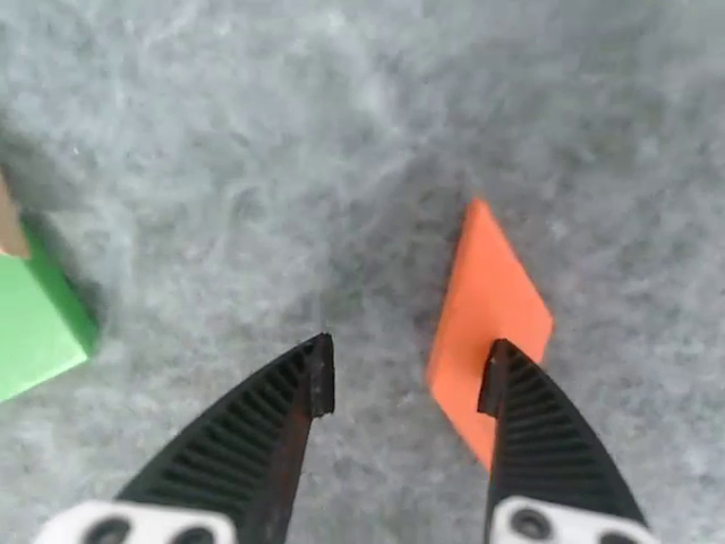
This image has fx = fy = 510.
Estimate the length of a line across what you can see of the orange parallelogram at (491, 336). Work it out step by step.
Actual size ≈ 3.0 cm
Edge pixels: (438, 323), (544, 350)
Apparent size = sqrt((544 - 438)^2 + (350 - 323)^2) = 109 px
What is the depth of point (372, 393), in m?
0.136
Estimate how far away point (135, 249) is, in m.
0.124
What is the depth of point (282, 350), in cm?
13.2
